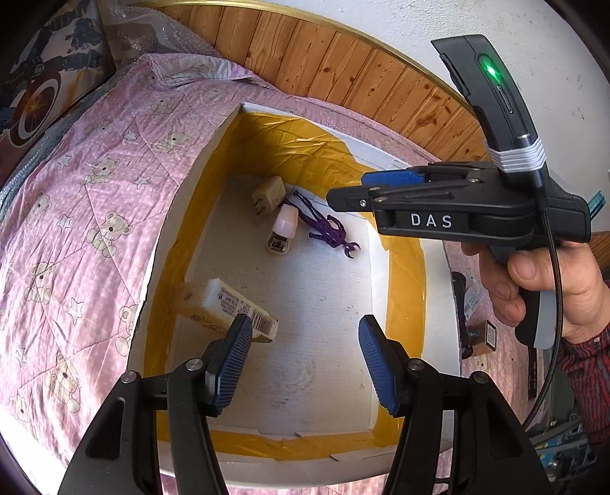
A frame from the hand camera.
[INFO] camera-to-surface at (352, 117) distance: 0.522 metres
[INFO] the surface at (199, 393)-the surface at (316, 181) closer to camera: the surface at (199, 393)
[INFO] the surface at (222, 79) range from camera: 0.418 metres
